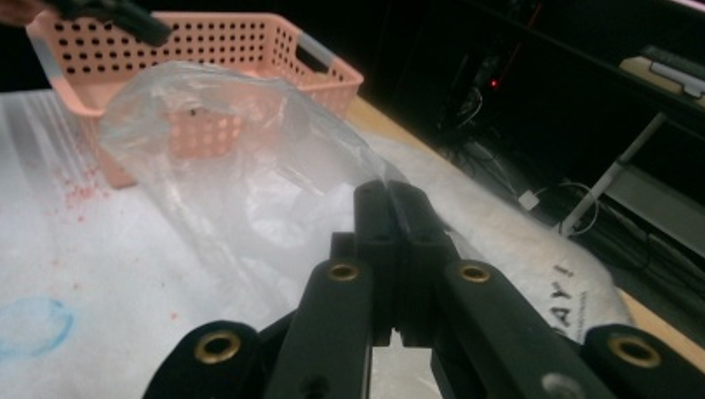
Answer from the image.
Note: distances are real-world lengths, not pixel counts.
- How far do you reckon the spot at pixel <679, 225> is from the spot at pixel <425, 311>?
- 171cm
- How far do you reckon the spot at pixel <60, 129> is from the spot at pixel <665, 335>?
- 67cm
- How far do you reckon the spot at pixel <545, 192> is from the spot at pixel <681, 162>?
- 50cm
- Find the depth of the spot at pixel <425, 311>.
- 8cm
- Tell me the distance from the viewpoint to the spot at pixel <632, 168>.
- 138cm
